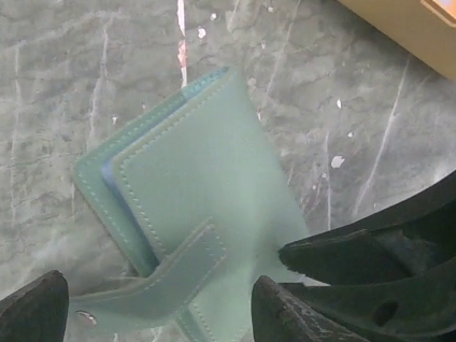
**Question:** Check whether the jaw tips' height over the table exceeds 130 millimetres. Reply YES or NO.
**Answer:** NO

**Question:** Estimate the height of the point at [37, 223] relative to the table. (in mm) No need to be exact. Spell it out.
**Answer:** Zero millimetres

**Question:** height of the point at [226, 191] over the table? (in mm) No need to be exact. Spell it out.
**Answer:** Sixteen millimetres

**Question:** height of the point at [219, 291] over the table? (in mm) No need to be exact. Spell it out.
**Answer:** Eighteen millimetres

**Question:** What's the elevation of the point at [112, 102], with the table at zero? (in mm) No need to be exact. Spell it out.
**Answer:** Zero millimetres

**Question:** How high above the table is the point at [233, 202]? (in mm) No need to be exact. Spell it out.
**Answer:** Sixteen millimetres

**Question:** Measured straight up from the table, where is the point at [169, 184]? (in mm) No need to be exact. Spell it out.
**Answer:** Eighteen millimetres

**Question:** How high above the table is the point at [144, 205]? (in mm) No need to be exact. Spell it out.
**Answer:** Nineteen millimetres

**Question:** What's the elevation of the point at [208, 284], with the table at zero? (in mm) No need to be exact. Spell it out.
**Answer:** Nineteen millimetres

